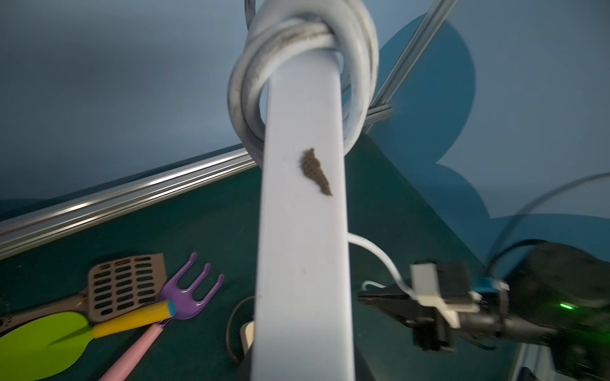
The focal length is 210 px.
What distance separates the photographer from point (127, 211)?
322 millimetres

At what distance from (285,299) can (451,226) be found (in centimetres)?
79.2

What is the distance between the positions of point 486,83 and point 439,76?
0.348ft

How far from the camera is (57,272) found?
0.308 metres

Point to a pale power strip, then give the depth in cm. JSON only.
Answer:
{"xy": [304, 230], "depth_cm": 6.1}

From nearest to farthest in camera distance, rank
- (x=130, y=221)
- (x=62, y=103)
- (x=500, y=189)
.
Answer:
(x=62, y=103), (x=130, y=221), (x=500, y=189)

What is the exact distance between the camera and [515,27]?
0.447 m

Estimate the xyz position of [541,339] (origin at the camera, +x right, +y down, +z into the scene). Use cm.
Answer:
(25.7, 13.3, 22.5)

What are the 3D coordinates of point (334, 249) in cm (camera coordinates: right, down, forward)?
(1.0, 1.2, 6.0)

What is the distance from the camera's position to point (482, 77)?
1.672 feet

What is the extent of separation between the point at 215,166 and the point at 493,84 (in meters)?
0.649

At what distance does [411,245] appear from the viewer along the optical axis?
56.8 centimetres

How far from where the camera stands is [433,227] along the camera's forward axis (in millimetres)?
628

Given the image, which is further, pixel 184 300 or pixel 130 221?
pixel 130 221

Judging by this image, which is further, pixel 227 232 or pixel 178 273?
pixel 227 232

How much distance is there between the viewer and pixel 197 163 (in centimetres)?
37.2

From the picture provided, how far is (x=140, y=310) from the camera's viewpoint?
303 mm

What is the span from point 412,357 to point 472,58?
25.43 inches
